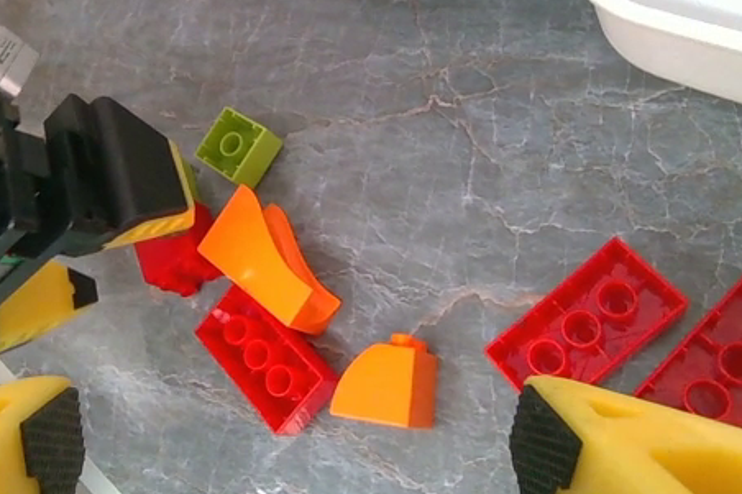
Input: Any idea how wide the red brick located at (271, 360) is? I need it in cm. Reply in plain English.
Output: From the image, the width of the red brick located at (271, 360) is estimated at 3.4 cm.
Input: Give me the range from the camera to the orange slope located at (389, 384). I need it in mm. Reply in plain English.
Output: From where the picture was taken, the orange slope located at (389, 384) is about 239 mm away.
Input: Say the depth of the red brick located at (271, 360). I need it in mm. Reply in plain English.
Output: The estimated depth of the red brick located at (271, 360) from the camera is 276 mm.
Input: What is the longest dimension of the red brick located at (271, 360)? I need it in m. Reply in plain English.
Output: Taking its longest dimension, the red brick located at (271, 360) measures about 0.067 m.
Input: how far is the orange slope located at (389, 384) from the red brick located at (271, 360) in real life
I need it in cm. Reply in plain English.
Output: The distance from the red brick located at (271, 360) to the orange slope located at (389, 384) is 5.9 cm.
